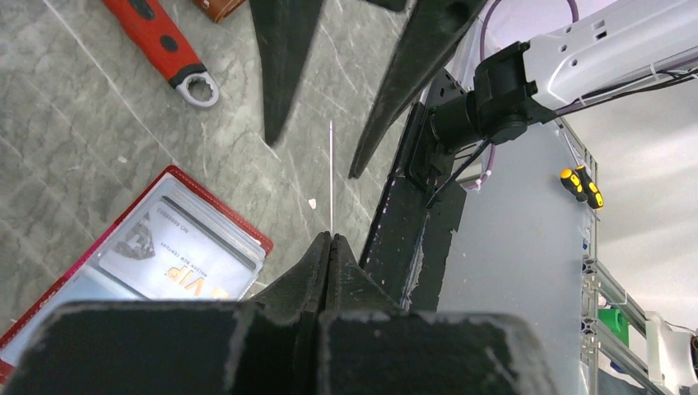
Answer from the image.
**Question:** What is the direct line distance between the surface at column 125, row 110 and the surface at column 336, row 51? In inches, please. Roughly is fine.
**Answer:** 9 in

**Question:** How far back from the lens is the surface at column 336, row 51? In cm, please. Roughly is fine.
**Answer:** 41 cm

